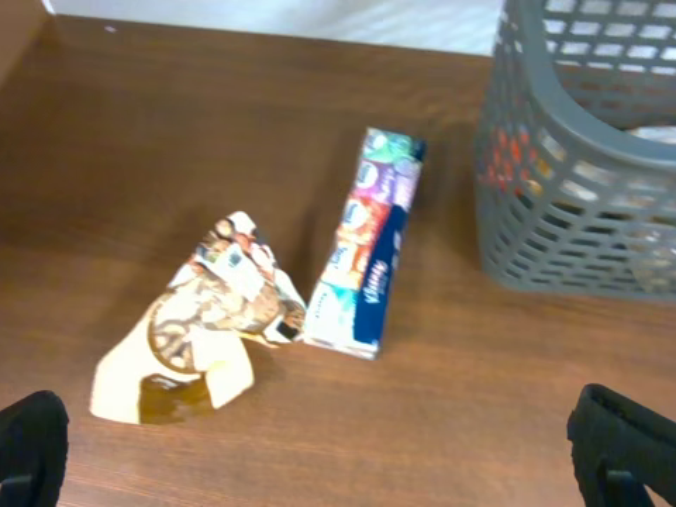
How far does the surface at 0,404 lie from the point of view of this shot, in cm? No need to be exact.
45
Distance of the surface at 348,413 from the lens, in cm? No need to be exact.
45
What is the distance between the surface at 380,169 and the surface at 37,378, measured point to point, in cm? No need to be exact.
42
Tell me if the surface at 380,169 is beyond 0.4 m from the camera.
yes
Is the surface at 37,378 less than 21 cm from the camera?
no
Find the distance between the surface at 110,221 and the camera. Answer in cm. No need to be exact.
55
